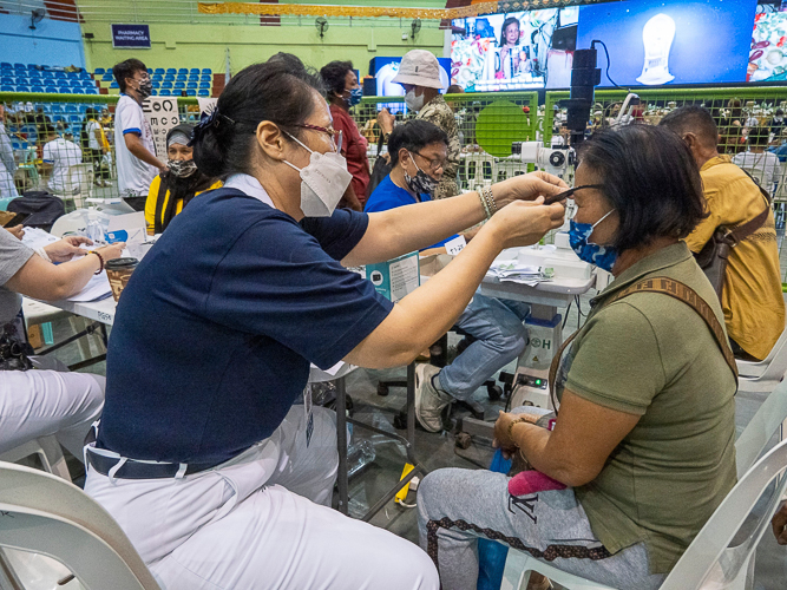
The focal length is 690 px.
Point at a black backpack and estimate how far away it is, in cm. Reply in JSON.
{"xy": [38, 208], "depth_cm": 268.5}
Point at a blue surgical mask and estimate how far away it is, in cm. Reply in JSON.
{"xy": [591, 248], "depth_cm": 134.2}
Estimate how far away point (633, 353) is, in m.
1.088
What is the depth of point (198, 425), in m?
1.071
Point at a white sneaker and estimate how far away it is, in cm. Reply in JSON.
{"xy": [430, 399], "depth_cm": 224.3}
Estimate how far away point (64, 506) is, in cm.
86.0
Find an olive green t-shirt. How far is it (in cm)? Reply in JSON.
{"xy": [667, 405], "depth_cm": 110.8}
